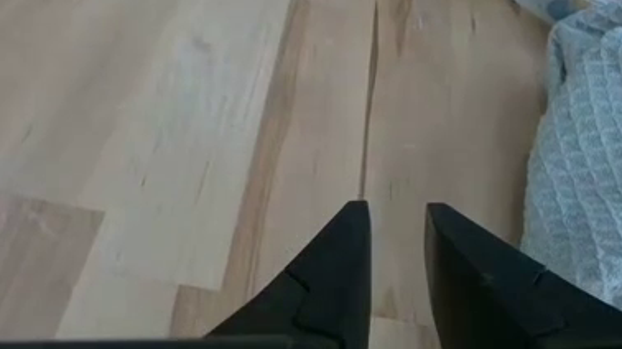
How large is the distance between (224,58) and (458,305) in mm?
177

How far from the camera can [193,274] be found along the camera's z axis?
0.185 meters

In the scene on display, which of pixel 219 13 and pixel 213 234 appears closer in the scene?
pixel 213 234

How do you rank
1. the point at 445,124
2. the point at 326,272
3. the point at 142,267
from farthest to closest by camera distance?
the point at 445,124 → the point at 142,267 → the point at 326,272

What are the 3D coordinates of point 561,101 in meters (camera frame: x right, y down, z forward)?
(0.099, -0.029, 0.203)

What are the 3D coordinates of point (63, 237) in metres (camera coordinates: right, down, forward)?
(-0.080, 0.020, 0.184)

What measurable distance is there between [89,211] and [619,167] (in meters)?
0.182

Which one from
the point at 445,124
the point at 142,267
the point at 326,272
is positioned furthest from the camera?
the point at 445,124

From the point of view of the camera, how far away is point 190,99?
0.221 metres

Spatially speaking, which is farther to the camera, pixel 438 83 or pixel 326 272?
pixel 438 83

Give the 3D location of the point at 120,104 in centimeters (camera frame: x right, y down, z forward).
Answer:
(-7.3, -2.7, 21.4)

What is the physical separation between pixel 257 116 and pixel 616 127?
0.139 meters

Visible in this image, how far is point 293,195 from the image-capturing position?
0.206 metres

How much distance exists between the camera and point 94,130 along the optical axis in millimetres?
206

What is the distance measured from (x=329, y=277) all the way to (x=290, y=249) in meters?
0.122

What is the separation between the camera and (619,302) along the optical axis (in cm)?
16.3

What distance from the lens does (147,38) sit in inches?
9.20

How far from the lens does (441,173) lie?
225 mm

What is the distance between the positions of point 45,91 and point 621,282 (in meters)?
0.211

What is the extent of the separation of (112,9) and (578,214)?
0.677 feet

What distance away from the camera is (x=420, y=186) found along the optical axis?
0.219m

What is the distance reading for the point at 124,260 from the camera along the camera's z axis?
0.601 ft

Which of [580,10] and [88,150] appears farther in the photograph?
[580,10]
